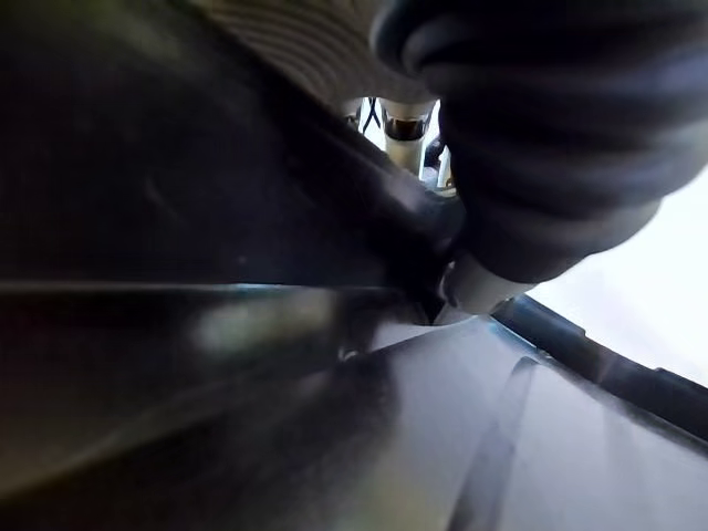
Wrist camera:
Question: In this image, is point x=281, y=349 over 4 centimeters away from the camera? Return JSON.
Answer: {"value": true}

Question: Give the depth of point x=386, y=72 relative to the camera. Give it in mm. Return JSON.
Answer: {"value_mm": 74}

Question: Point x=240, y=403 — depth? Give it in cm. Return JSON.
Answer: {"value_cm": 6.9}

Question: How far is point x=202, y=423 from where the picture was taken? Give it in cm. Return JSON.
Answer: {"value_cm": 6.2}

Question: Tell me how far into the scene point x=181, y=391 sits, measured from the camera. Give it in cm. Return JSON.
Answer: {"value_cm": 6.1}

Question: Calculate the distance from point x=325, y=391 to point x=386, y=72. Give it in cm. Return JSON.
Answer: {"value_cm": 7.4}

